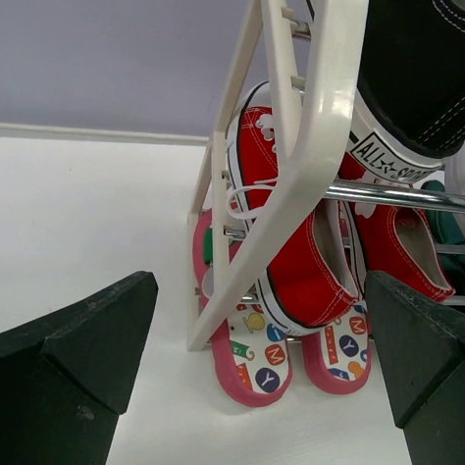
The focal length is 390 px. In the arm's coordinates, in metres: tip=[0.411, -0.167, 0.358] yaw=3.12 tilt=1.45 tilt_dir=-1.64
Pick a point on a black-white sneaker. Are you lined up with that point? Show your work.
Black-white sneaker: at (440, 65)
Going straight down, the gripper lands at: (171, 403)
Error right in the picture ≈ 0.052 m
Error up in the picture ≈ 0.066 m
Picture right, in the arm's axes = (cos(yaw), sin(yaw)) = (cos(3.12), sin(3.12)) = (-1.000, 0.022)
Picture up, in the arm's axes = (-sin(yaw), cos(yaw)) = (-0.022, -1.000)
Move = error right × picture right + error up × picture up = 0.052 × (-1.000, 0.022) + 0.066 × (-0.022, -1.000) = (-0.053, -0.065) m
Goal = tip + move = (0.411, -0.167) + (-0.053, -0.065) = (0.358, -0.232) m
Length of the move = √((-0.053)² + (-0.065)²) = 0.084 m
Lined up (within 0.02 m)? 0.084 ≥ 0.02, so no
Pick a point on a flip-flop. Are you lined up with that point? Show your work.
Flip-flop: at (253, 366)
Going straight down, the gripper lands at: (171, 403)
Error right in the picture ≈ 0.075 m
Error up in the picture ≈ 0.031 m
Picture right, in the arm's axes = (cos(yaw), sin(yaw)) = (cos(3.12), sin(3.12)) = (-1.000, 0.022)
Picture up, in the arm's axes = (-sin(yaw), cos(yaw)) = (-0.022, -1.000)
Move = error right × picture right + error up × picture up = 0.075 × (-1.000, 0.022) + 0.031 × (-0.022, -1.000) = (-0.076, -0.029) m
Goal = tip + move = (0.411, -0.167) + (-0.076, -0.029) = (0.335, -0.196) m
Length of the move = √((-0.076)² + (-0.029)²) = 0.081 m
Lined up (within 0.02 m)? 0.081 ≥ 0.02, so no
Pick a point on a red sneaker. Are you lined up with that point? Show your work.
Red sneaker: at (390, 236)
Going straight down, the gripper lands at: (171, 403)
Error right in the picture ≈ 0.135 m
Error up in the picture ≈ 0.095 m
Picture right, in the arm's axes = (cos(yaw), sin(yaw)) = (cos(3.12), sin(3.12)) = (-1.000, 0.022)
Picture up, in the arm's axes = (-sin(yaw), cos(yaw)) = (-0.022, -1.000)
Move = error right × picture right + error up × picture up = 0.135 × (-1.000, 0.022) + 0.095 × (-0.022, -1.000) = (-0.137, -0.092) m
Goal = tip + move = (0.411, -0.167) + (-0.137, -0.092) = (0.274, -0.259) m
Length of the move = √((-0.137)² + (-0.092)²) = 0.165 m
Lined up (within 0.02 m)? 0.165 ≥ 0.02, so no
